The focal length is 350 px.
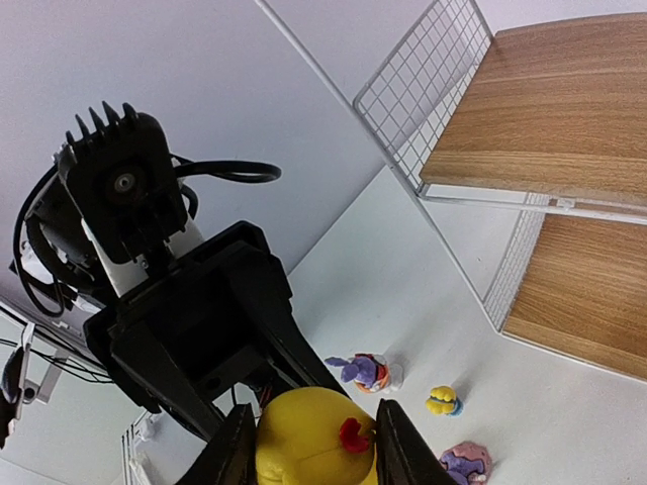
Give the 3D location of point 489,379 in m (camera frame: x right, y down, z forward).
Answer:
(0.191, 0.150, 0.330)

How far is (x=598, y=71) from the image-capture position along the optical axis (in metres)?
0.149

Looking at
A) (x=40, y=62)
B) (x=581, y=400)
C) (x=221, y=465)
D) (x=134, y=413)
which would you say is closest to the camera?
(x=221, y=465)

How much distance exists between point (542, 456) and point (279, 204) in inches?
22.28

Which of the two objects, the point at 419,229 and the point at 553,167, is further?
the point at 419,229

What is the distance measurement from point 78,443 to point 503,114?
1674 mm

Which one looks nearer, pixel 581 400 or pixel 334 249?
pixel 581 400

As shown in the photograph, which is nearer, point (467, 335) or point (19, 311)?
point (467, 335)

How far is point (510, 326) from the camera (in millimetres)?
338

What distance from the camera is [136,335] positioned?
0.119 meters

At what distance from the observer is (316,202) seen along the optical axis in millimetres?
677

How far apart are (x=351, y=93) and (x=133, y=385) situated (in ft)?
2.033

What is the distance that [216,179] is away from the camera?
575mm

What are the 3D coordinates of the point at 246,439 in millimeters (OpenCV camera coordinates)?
(-17, 47, 74)

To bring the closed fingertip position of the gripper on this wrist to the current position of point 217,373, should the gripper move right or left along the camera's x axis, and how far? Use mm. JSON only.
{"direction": "left", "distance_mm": 47}

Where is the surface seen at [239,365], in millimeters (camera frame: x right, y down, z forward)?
(-38, 60, 162)

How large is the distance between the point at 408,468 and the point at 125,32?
604 mm

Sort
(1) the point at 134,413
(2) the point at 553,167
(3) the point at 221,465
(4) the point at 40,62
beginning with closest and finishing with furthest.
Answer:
(3) the point at 221,465 < (2) the point at 553,167 < (4) the point at 40,62 < (1) the point at 134,413

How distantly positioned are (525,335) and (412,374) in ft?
0.480

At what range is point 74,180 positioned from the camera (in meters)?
0.087

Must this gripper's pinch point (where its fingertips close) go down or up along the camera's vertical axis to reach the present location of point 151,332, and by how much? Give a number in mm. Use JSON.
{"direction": "up", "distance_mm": 18}

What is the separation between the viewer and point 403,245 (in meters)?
0.535

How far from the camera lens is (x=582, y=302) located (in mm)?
290

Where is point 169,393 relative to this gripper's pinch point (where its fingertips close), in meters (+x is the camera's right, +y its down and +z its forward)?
(-0.050, 0.000, 0.012)

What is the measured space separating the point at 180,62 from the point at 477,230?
52.1 cm

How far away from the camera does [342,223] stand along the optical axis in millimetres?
675

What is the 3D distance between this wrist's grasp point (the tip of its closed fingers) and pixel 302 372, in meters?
0.025
